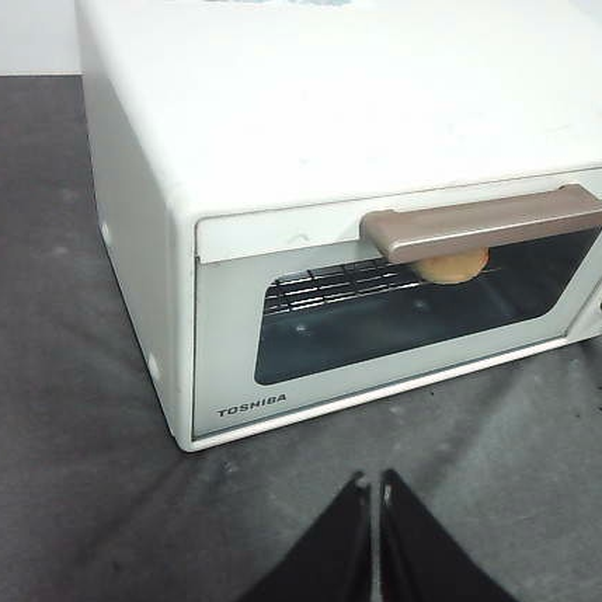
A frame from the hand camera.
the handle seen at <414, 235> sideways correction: 1.7 cm right.
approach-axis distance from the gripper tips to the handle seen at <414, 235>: 16.6 cm.
